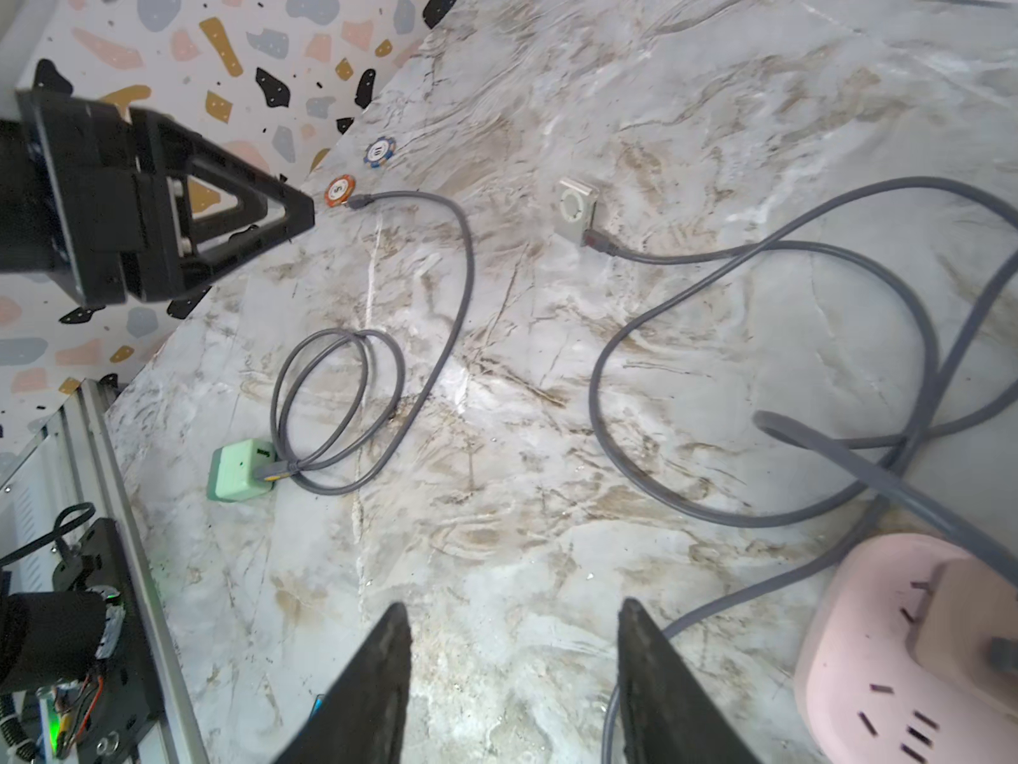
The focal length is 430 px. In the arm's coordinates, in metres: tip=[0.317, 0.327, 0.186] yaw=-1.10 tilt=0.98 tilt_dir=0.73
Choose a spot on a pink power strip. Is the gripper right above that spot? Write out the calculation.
Pink power strip: pixel (881, 712)
Going straight down, the gripper lands at: (622, 617)
Offset right in the picture ≈ 0.099 m
Offset up in the picture ≈ -0.028 m
Picture right, in the arm's axes = (cos(yaw), sin(yaw)) = (cos(-1.10), sin(-1.10)) = (0.454, -0.891)
Picture up, in the arm's axes = (-sin(yaw), cos(yaw)) = (0.891, 0.454)
Move = offset right × picture right + offset up × picture up = 0.099 × (0.454, -0.891) + (-0.028) × (0.891, 0.454) = (0.020, -0.101) m
Target = tip + move = (0.317, 0.327) + (0.020, -0.101) = (0.337, 0.226) m
Distance to move = √(0.020² + (-0.101)²) = 0.103 m
Lined up (within 0.02 m)? 0.103 ≥ 0.02, so no
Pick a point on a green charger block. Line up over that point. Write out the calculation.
Green charger block: pixel (232, 484)
Going straight down, the gripper lands at: (622, 617)
Offset right in the picture ≈ -0.293 m
Offset up in the picture ≈ 0.084 m
Picture right, in the arm's axes = (cos(yaw), sin(yaw)) = (cos(-1.10), sin(-1.10)) = (0.454, -0.891)
Picture up, in the arm's axes = (-sin(yaw), cos(yaw)) = (0.891, 0.454)
Move = offset right × picture right + offset up × picture up = -0.293 × (0.454, -0.891) + 0.084 × (0.891, 0.454) = (-0.058, 0.299) m
Target = tip + move = (0.317, 0.327) + (-0.058, 0.299) = (0.259, 0.626) m
Distance to move = √((-0.058)² + 0.299²) = 0.305 m
Lined up before the move (within 0.02 m)? 0.305 ≥ 0.02, so no
